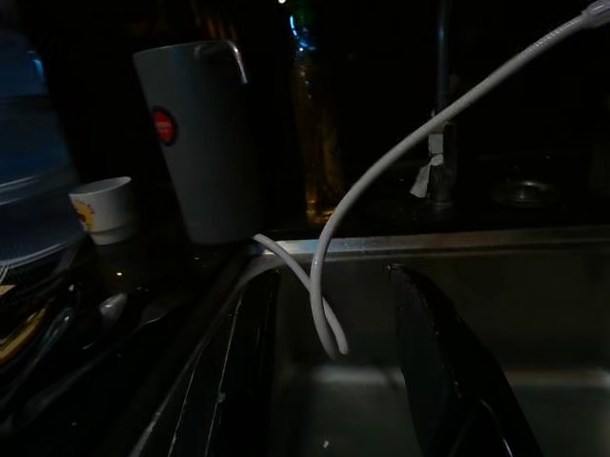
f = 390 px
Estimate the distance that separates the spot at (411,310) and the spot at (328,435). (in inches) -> ~17.3 in
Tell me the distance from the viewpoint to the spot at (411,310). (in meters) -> ~0.090 m
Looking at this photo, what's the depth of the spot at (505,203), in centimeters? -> ~48.0 cm
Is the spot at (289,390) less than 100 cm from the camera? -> Yes
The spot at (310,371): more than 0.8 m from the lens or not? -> No
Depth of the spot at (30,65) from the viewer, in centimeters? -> ~53.7 cm
